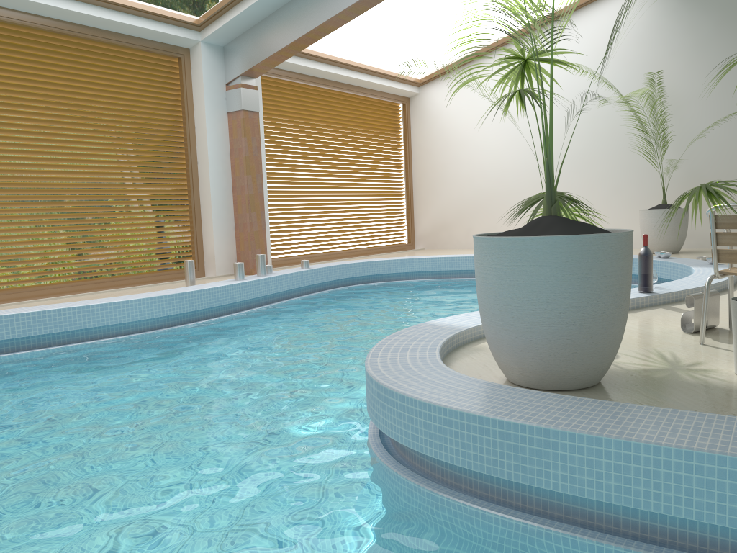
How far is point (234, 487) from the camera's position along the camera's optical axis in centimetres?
244

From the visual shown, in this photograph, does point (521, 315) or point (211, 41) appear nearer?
point (521, 315)

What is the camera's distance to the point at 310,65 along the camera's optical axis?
993cm

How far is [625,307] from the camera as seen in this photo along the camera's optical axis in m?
2.58

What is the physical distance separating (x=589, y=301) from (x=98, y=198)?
6.71 meters

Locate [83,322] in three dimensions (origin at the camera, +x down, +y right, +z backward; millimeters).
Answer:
(396, -2472, -5530)

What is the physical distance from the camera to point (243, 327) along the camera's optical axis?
6.00 metres

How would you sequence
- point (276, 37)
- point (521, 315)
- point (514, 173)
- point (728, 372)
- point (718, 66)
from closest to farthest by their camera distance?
point (521, 315), point (728, 372), point (276, 37), point (718, 66), point (514, 173)

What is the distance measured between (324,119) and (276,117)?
1.17 meters

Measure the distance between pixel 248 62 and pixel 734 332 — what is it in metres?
7.03

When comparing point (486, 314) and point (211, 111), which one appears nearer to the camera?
point (486, 314)

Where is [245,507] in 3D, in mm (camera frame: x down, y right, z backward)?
(819, -435, -2260)

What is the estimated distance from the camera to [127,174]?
7.94 meters

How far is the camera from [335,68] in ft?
34.1

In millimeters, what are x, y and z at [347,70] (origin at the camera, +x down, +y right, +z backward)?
(-3445, -355, -10663)

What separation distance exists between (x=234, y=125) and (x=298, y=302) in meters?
2.67

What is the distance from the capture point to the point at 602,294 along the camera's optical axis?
8.11 ft

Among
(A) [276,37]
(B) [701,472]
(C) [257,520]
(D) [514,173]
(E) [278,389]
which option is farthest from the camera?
(D) [514,173]

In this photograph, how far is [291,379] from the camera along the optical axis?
159 inches

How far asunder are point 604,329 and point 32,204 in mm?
6548

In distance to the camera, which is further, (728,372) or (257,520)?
(728,372)

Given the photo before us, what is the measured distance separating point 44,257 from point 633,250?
13251 mm

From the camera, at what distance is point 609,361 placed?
8.58 feet
